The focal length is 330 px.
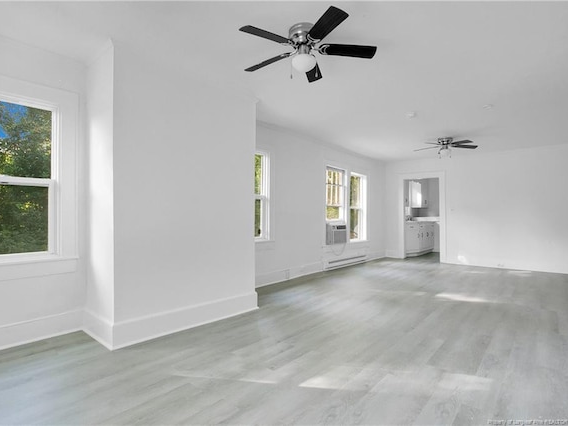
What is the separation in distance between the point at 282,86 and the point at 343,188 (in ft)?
12.8

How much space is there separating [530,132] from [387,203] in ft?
12.0

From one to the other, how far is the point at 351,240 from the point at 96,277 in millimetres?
5660

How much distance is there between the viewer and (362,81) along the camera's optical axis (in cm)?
354

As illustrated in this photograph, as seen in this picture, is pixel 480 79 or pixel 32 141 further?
pixel 480 79

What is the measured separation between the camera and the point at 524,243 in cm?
694

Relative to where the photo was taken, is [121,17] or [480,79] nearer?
[121,17]

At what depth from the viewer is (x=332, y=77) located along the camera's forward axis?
345 centimetres

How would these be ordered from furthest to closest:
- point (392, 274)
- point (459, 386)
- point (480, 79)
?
1. point (392, 274)
2. point (480, 79)
3. point (459, 386)

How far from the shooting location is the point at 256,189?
517 cm

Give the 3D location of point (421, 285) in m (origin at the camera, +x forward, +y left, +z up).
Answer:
(5.36, -2.21, -1.17)

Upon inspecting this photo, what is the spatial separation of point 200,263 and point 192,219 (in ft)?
1.52

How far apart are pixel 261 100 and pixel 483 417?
371 cm

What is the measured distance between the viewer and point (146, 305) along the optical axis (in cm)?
294

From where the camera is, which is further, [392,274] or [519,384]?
[392,274]

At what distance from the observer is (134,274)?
2878 millimetres

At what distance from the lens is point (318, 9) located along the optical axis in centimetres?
228

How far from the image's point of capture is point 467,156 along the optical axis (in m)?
7.56

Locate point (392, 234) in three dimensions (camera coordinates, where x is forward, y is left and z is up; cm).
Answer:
(872, -284, -56)

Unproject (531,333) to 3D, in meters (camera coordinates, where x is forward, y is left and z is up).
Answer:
(3.25, -2.39, -1.17)

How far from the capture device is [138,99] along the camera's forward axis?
9.60 ft

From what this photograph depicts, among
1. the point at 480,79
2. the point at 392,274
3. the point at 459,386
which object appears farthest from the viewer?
the point at 392,274

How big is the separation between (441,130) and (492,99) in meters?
1.47
